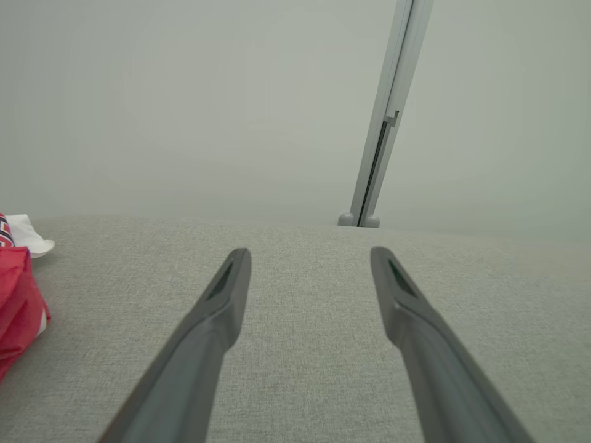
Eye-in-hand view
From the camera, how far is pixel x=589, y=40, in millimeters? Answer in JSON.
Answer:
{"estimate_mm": 608}
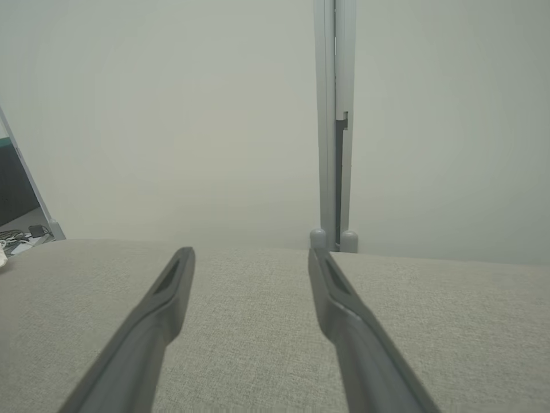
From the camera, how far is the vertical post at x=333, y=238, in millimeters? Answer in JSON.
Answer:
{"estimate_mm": 722}
